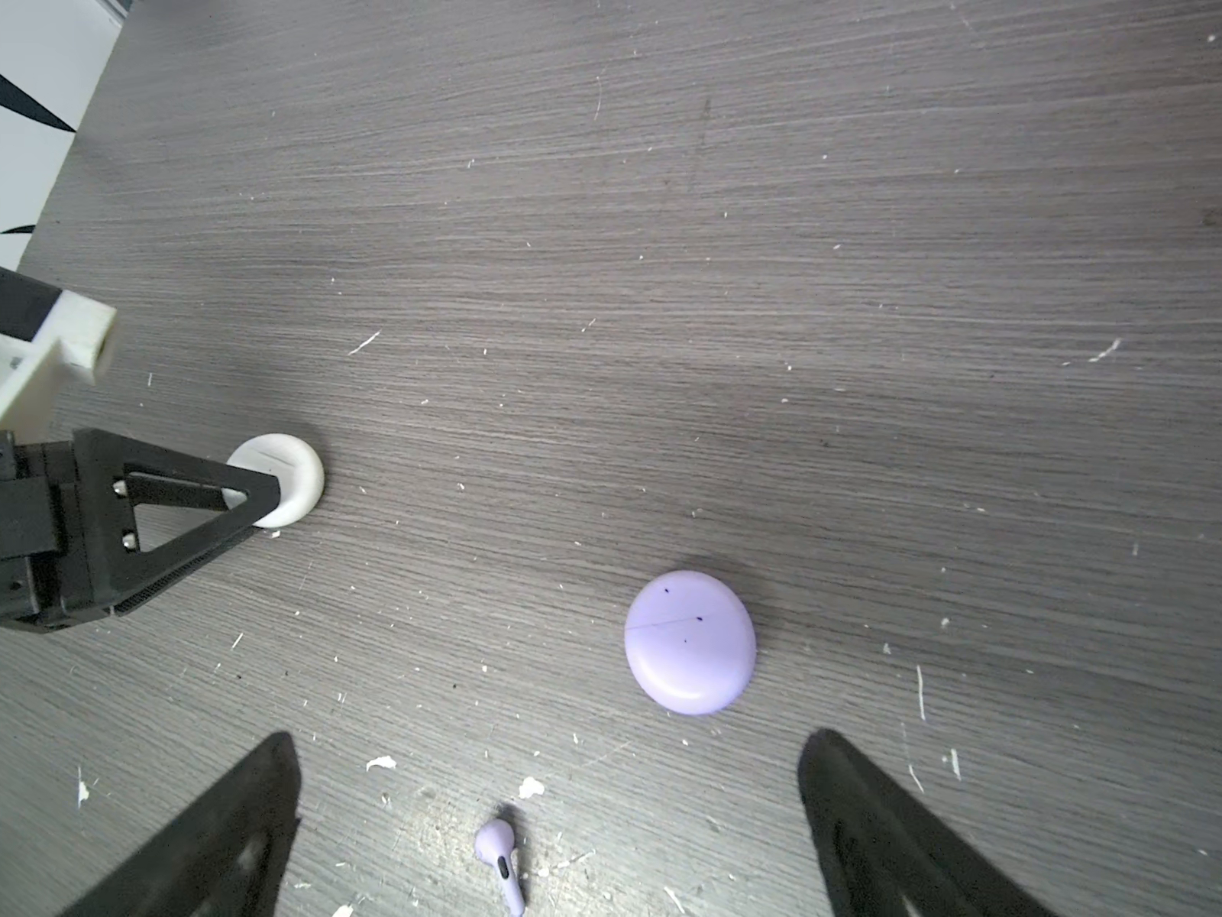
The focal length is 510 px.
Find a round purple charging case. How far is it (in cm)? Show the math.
Position in the image: (686, 632)
Endpoints: (628, 661), (751, 624)
Span in pixels = √((751 − 628)² + (661 − 624)²) = 128 px
Actual span ≈ 4.8 cm
Distance = focal length × actual span / span in pixels = 510 × 4.8 / 128 = 19.1 cm
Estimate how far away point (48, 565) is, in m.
0.19
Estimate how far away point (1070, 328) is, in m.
0.19
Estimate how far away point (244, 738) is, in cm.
26.9
